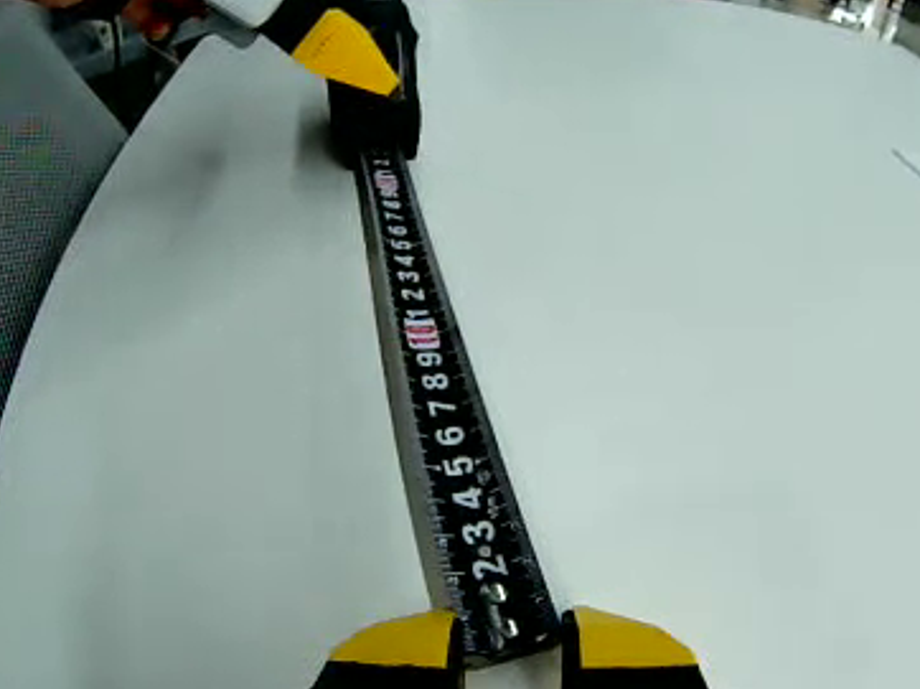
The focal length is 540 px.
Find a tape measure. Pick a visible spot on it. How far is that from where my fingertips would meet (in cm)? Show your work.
Where the fingertips would meet: at (529, 592), depth ≈ 12.5 cm
Tape measure: at (484, 560), depth ≈ 12.1 cm
Forward = object depth - fingertip depth = 12.1 - 12.5 = -0.4 cm
Right of the fingertips ≈ -1.1 cm
Down from the fingertips ≈ -1.1 cm
Distance = √(forward² + right² + down²) = √((-0.4)² + (-1.1)² + (-1.1)²) = 1.6 cm
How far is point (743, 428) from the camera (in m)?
0.167
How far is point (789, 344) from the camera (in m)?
0.193
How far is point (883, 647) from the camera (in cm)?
11.6
